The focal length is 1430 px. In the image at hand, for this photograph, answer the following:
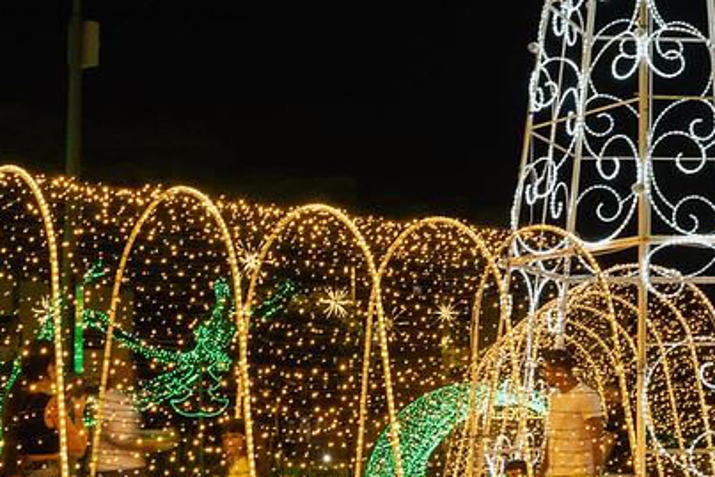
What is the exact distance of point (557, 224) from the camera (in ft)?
34.4

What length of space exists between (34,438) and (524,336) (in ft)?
14.7

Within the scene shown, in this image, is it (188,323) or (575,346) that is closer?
(575,346)

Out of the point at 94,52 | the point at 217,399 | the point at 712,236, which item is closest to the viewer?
the point at 712,236

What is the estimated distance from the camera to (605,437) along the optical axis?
9.44 metres

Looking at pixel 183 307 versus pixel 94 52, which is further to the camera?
pixel 183 307

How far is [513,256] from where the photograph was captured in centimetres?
1009

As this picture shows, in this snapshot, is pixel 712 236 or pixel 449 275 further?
pixel 449 275

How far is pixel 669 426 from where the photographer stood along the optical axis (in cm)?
1580

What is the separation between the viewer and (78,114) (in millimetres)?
11741

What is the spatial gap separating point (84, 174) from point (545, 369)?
47.4 ft

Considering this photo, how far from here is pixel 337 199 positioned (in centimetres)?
2506

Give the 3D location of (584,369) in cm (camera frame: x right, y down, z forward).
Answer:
(245, 141, 1532)

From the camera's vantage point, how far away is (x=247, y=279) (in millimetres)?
18386

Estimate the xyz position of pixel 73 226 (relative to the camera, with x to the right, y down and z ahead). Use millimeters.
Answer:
(-2105, -92, 10747)

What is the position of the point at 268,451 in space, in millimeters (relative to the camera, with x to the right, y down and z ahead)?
(-1104, 2659, 17948)

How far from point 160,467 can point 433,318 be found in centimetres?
418

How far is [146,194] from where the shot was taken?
550 inches

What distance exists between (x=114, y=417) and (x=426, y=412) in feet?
16.4

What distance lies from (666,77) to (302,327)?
34.7 ft

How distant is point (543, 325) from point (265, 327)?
9.72 metres

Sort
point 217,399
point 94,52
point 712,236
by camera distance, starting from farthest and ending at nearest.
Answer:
point 217,399
point 94,52
point 712,236

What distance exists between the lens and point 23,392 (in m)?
7.17
